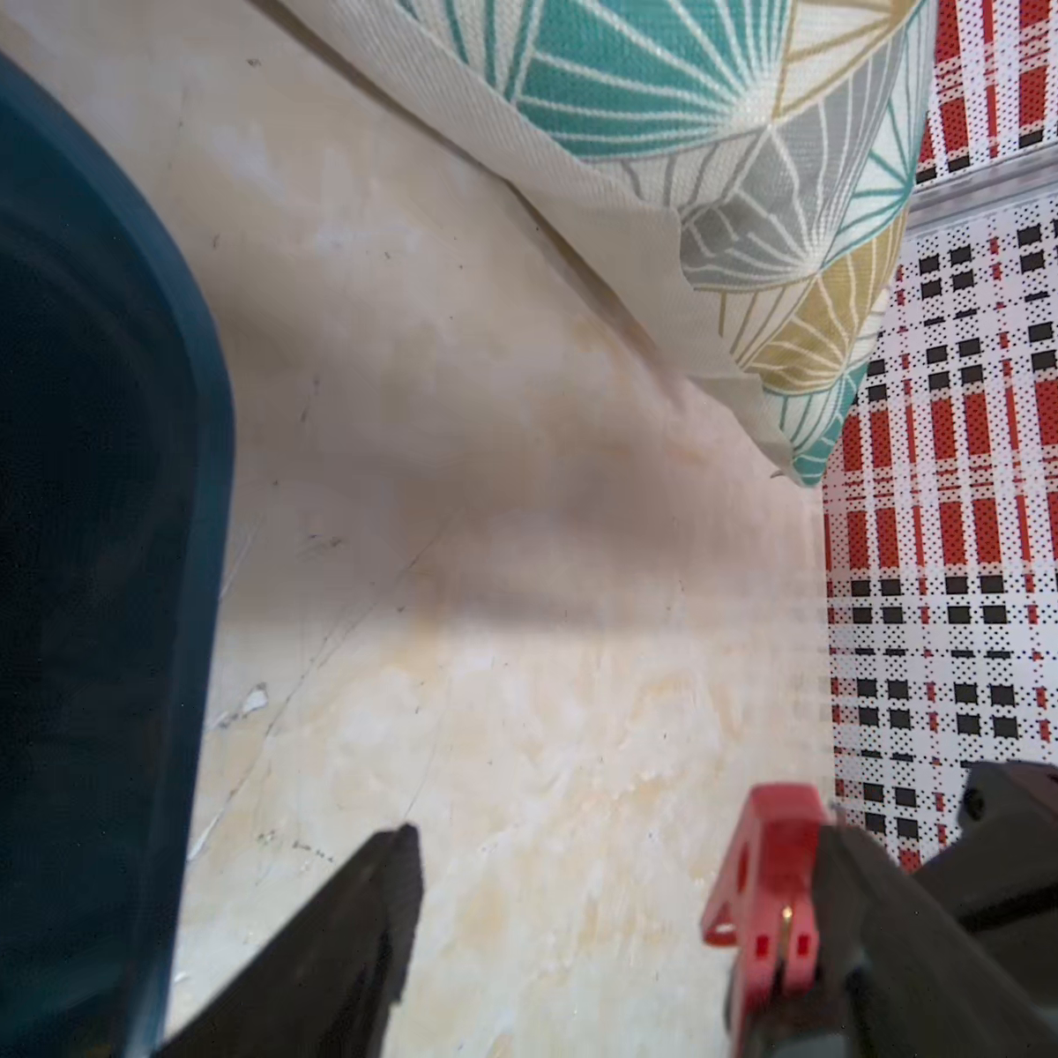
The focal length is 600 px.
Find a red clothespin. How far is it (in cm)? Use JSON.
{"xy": [761, 916], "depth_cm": 10.1}
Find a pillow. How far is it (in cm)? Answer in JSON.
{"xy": [708, 134], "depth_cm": 16.5}
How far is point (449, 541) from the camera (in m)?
0.223
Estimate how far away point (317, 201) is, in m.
0.188
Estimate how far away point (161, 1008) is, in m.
0.086
